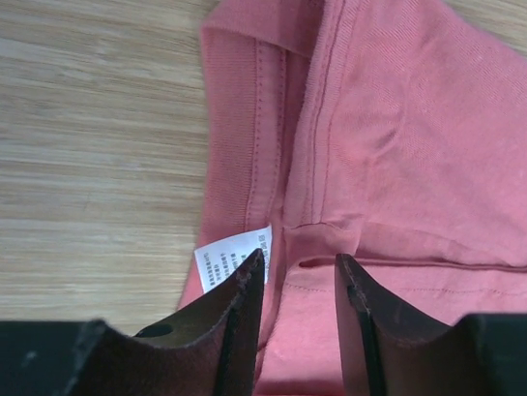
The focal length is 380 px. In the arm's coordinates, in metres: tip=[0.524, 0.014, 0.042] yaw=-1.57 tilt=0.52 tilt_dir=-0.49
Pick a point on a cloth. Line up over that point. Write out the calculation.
Cloth: pixel (381, 131)
Going straight down, the gripper lands at: (290, 234)
Offset right in the picture ~ 0.036 m
Offset up in the picture ~ 0.045 m
Picture right, in the arm's axes = (cos(yaw), sin(yaw)) = (cos(-1.57), sin(-1.57)) = (0.001, -1.000)
Picture up, in the arm's axes = (-sin(yaw), cos(yaw)) = (1.000, 0.001)
Move = offset right * picture right + offset up * picture up = 0.036 * (0.001, -1.000) + 0.045 * (1.000, 0.001) = (0.045, -0.036) m
Target = tip + move = (0.524, 0.014) + (0.045, -0.036) = (0.569, -0.022) m
Length of the move = sqrt(0.045**2 + (-0.036)**2) = 0.058 m
Lined up to begin with (within 0.02 m)? 0.058 >= 0.02, so no
